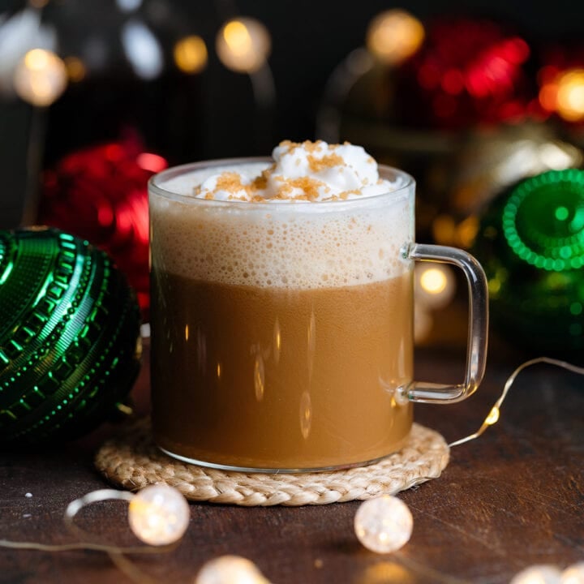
The red christmas ornament at (106, 203) and the glass mug at (289, 326) are 15.9 centimeters apart.
Of the glass mug and point (38, 67), the more remote from the camera is point (38, 67).
The camera sees the braided rope coaster at (270, 489) at a depth of 50.5 centimeters.
Relative to the frosted white light ball at (159, 515), the red christmas ornament at (106, 203) is further back by 17.0 centimeters.
By my estimate, point (343, 118) is 79.3 centimeters from the camera.
Point (568, 212) sits 63.0 centimeters from the camera.
The depth of point (20, 366) is 51.9 centimeters.
